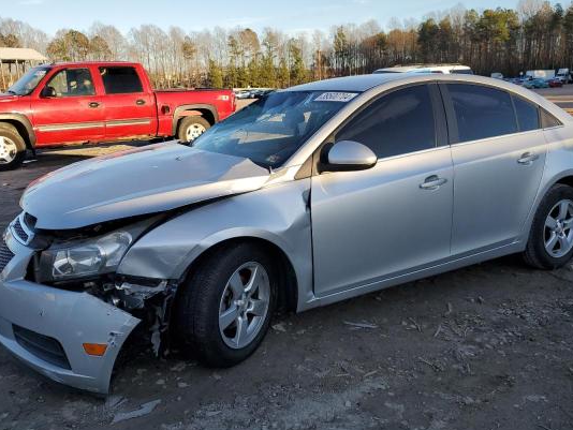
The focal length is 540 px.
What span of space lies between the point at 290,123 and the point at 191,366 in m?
1.73

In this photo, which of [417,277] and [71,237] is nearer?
[71,237]

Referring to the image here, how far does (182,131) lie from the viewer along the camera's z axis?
11.8 m

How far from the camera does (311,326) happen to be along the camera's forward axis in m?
3.66

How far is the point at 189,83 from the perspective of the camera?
236 ft

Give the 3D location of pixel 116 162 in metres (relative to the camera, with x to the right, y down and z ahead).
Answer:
(-1.15, -0.35, 3.70)

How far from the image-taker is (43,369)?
2789 millimetres

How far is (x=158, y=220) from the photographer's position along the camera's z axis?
2.90 meters

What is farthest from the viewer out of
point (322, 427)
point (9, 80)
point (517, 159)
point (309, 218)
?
point (9, 80)

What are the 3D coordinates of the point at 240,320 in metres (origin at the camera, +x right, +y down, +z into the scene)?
(-0.26, 0.61, 3.11)

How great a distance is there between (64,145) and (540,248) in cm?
937

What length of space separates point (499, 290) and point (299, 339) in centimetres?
175

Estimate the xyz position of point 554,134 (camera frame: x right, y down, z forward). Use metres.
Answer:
(2.19, -0.66, 4.37)

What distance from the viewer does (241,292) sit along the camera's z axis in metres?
3.08

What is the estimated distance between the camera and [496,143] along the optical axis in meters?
4.03

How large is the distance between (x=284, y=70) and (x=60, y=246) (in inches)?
2489

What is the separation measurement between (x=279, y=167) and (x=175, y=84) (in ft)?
231

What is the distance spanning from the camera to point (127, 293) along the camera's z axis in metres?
2.78

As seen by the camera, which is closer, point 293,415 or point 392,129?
point 293,415

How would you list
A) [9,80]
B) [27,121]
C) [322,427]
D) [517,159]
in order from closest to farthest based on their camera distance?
[322,427], [517,159], [27,121], [9,80]

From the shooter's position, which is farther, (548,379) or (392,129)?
(392,129)

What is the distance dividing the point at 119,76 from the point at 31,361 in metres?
9.43

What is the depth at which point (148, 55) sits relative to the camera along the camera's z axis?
74.7 meters
